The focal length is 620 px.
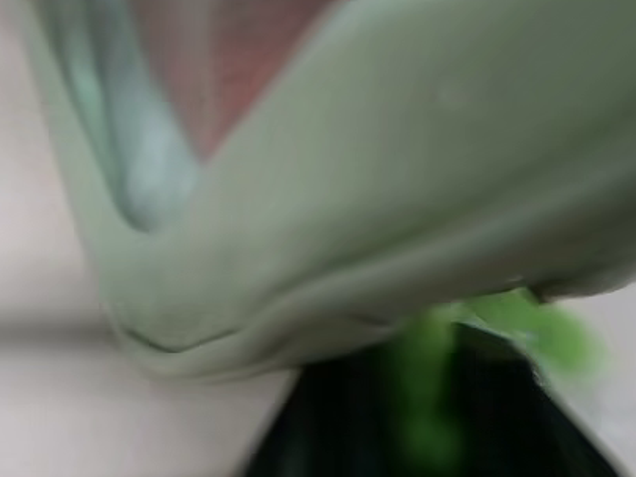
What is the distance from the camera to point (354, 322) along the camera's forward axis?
70mm

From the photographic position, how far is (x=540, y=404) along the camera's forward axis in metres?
0.070

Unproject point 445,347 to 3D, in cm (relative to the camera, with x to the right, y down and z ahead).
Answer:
(1.6, 1.4, 7.7)

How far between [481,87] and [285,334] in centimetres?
3.5

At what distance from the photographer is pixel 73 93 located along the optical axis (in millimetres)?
117

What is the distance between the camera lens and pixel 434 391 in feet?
0.245

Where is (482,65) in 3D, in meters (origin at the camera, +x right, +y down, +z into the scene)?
(0.017, -0.017, 0.063)

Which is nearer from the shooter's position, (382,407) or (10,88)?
(382,407)

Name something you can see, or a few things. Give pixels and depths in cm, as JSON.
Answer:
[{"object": "green plush keychain", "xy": [420, 435], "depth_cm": 7.3}]

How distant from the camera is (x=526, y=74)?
0.201 feet

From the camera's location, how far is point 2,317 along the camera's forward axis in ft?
0.363

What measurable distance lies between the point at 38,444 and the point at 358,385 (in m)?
0.068

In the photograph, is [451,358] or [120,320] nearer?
[451,358]

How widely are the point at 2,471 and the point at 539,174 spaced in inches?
3.91

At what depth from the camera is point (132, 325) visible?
111mm

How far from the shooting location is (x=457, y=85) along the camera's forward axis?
0.065 metres
